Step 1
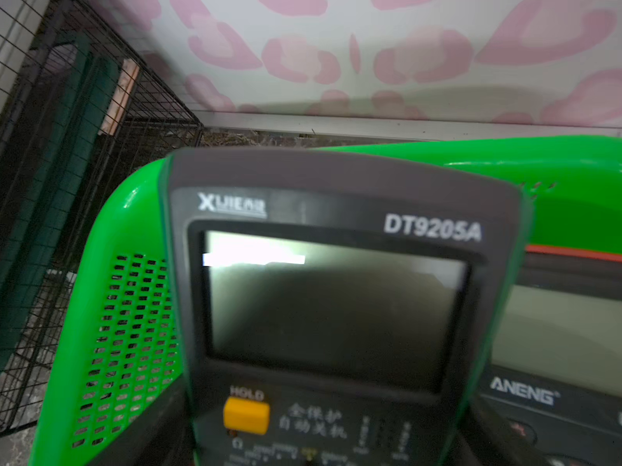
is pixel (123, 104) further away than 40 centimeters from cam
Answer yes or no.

no

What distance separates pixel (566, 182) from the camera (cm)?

about 13.5 centimeters

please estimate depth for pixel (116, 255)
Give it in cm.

about 20.7 centimeters

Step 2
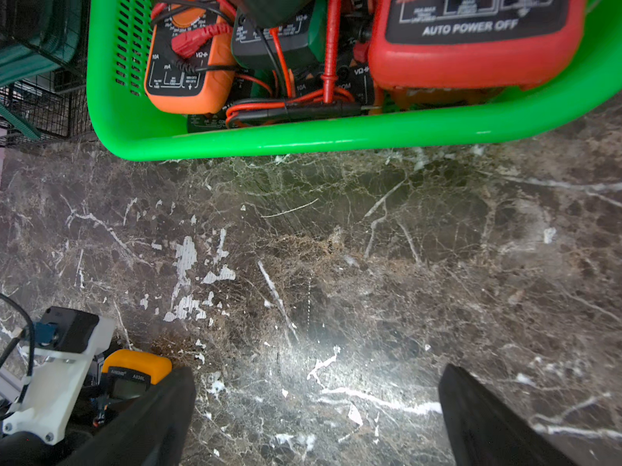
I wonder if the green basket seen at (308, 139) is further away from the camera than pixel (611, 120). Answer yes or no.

no

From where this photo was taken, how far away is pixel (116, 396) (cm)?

about 28.3 centimeters

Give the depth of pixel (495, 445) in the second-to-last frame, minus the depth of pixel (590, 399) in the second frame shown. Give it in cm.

-11.2 centimeters

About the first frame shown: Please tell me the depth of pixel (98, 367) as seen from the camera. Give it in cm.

about 19.5 centimeters

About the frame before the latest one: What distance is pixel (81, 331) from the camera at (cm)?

about 19.0 centimeters

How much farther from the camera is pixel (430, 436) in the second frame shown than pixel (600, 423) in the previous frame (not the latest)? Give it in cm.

11.2 centimeters

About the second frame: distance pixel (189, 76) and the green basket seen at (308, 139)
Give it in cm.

about 12.7 centimeters

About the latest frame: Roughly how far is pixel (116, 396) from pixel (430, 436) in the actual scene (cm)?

about 31.6 centimeters

